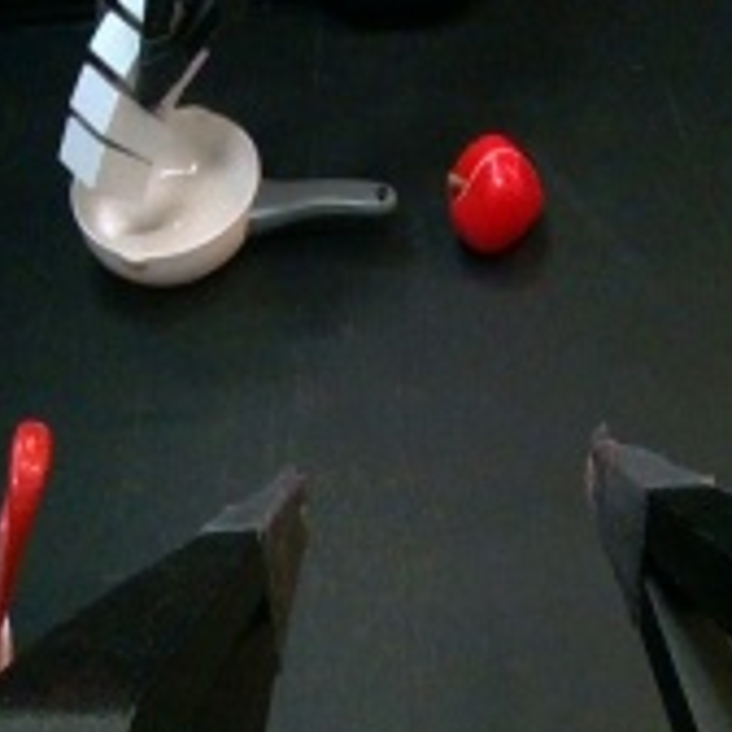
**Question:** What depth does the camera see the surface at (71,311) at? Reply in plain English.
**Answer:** From the viewpoint of this photo, the surface at (71,311) is 0.459 metres away.

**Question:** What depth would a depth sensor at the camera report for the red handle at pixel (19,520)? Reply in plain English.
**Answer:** The image puts the red handle at pixel (19,520) at a depth of 0.171 metres.

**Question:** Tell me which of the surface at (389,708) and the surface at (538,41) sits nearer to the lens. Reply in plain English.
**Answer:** Looking at the surface at (389,708) and the surface at (538,41), what sits nearer the lens is the surface at (389,708).

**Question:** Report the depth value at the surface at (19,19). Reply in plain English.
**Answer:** Relative to the camera, the surface at (19,19) sits at a depth of 0.666 metres.

